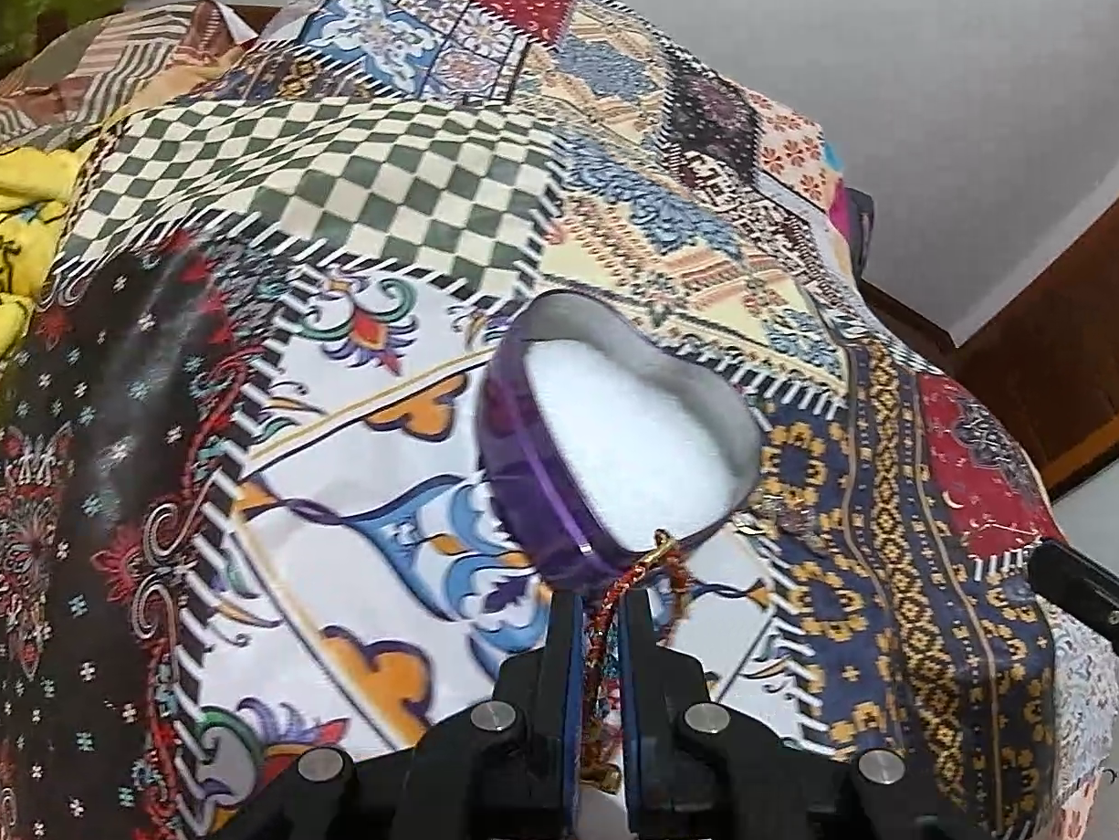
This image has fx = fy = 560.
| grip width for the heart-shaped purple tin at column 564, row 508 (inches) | 3 |
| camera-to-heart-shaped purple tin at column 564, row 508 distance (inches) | 6 |
